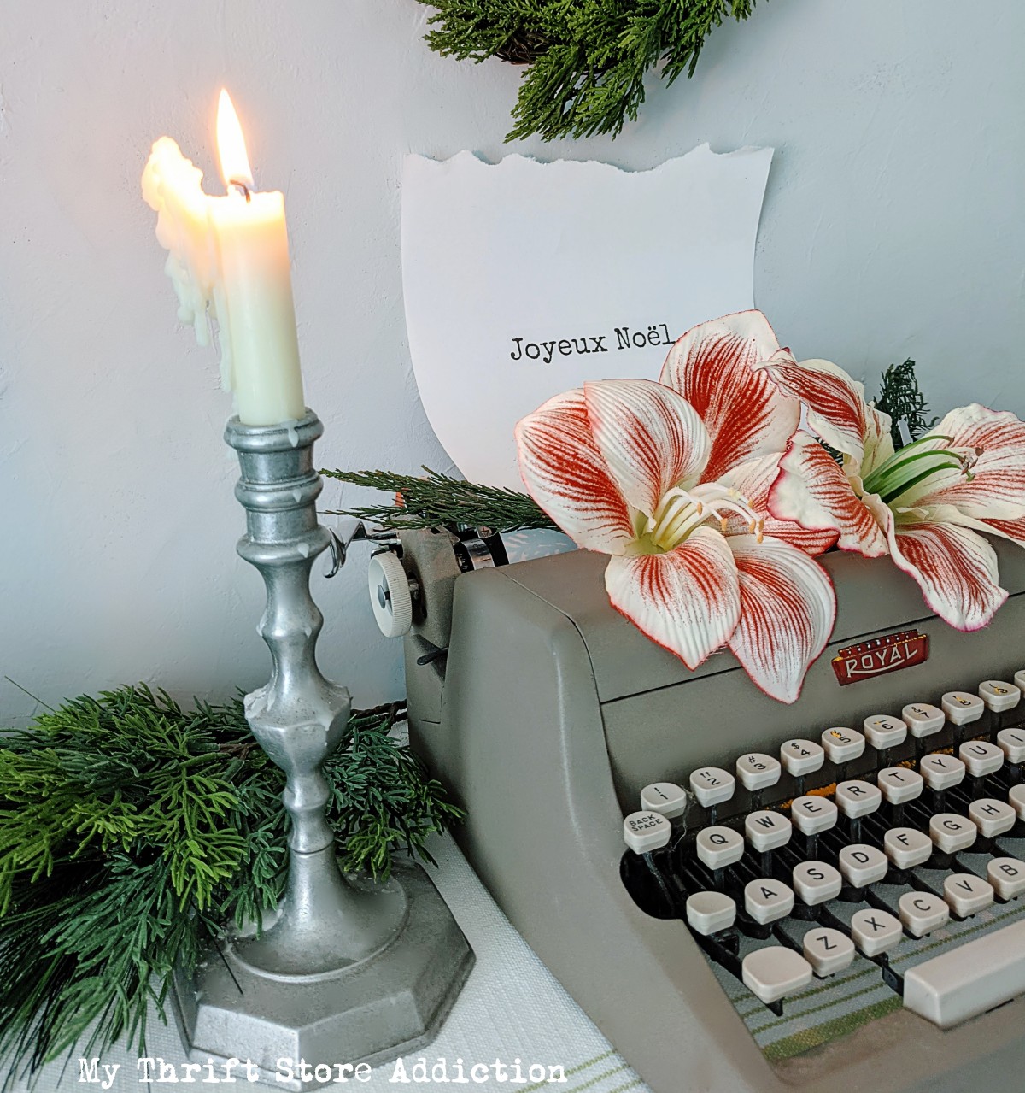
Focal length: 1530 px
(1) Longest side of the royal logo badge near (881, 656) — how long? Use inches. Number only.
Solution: 1.8
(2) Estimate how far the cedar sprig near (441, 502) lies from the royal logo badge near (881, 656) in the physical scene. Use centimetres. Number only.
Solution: 22.7
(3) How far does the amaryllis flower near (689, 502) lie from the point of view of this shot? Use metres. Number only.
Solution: 0.680
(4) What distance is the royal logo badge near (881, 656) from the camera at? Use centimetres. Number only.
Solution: 70.1
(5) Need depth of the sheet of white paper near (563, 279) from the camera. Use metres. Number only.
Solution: 0.862
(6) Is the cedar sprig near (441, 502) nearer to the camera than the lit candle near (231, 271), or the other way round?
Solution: lit candle
